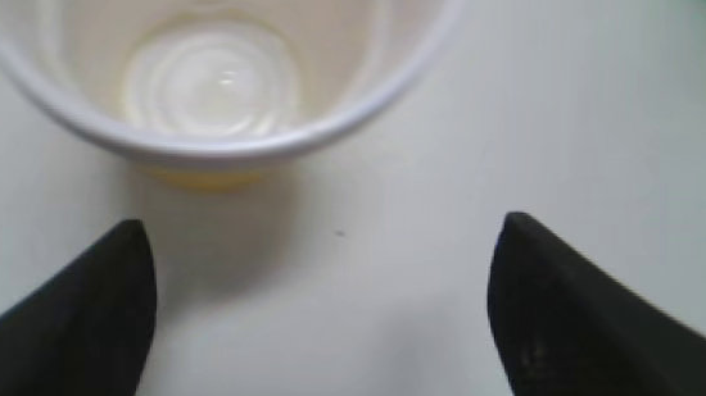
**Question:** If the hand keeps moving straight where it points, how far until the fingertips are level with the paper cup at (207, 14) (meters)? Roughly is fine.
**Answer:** 0.05

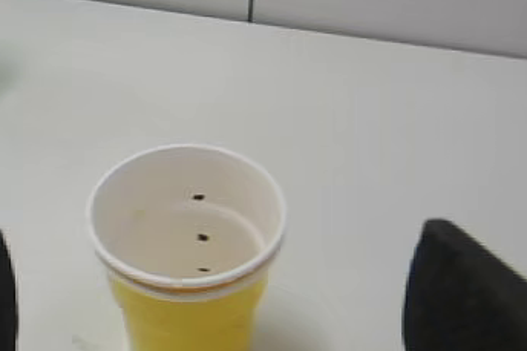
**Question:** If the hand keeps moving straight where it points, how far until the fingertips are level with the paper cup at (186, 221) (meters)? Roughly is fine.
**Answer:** 0.16

